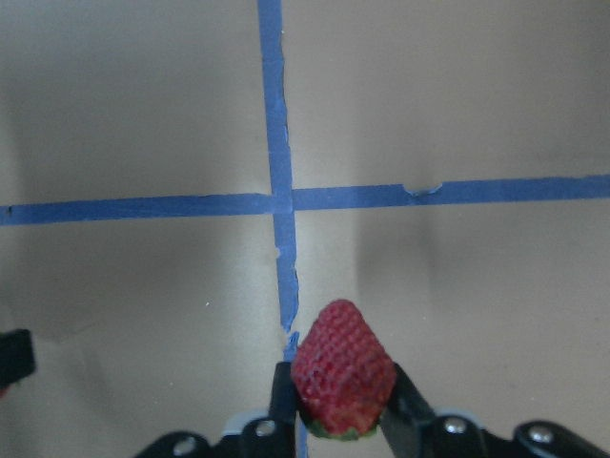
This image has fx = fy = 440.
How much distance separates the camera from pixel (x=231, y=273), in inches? 8.3
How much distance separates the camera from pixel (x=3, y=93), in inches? 8.1
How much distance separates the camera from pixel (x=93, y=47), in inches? 7.7
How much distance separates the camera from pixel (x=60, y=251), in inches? 8.6
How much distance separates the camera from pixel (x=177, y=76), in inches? 7.6
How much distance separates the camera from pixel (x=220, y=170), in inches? 7.9
